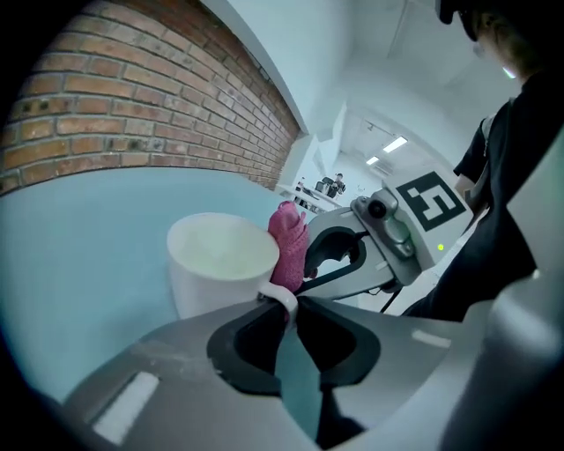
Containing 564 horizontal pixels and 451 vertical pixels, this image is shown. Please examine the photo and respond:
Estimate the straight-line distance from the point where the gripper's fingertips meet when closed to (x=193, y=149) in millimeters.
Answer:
732

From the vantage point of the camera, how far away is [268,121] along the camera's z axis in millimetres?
845

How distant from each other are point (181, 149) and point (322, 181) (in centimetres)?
319.0

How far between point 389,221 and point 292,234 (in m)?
0.089

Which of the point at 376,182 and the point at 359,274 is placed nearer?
the point at 359,274

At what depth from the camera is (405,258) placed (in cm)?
9.0

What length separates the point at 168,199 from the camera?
0.845 ft

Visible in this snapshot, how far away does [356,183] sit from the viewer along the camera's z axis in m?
4.261

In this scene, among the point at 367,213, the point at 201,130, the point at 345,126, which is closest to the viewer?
the point at 367,213

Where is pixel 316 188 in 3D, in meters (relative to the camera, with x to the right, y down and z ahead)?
(0.804, -1.052, 3.218)

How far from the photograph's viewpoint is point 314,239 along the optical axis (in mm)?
126

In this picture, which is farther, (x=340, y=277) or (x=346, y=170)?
(x=346, y=170)

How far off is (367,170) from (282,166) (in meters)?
4.100

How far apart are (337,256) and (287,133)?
1.438 metres

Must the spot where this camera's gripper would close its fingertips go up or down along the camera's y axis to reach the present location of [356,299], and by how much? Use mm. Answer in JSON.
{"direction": "down", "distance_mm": 88}

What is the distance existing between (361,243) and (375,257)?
1.8cm

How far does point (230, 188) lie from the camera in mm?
507

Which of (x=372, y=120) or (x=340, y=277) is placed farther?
(x=372, y=120)

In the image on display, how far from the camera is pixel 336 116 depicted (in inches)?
46.48

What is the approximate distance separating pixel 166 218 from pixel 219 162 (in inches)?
25.34

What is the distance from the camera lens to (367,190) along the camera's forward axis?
4.220 metres

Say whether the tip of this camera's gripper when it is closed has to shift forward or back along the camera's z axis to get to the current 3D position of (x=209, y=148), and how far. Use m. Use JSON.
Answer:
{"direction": "forward", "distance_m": 0.468}

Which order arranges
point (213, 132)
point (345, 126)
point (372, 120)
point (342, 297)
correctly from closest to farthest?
point (342, 297)
point (213, 132)
point (372, 120)
point (345, 126)

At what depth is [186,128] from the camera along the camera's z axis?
0.408m

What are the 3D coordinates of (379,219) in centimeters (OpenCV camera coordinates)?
(8.6, -0.9, 10.6)

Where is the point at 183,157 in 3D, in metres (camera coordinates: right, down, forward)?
(-0.464, -0.334, 0.479)

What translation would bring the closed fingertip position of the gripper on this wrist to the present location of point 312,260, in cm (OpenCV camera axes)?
(1.9, -2.3, 1.7)
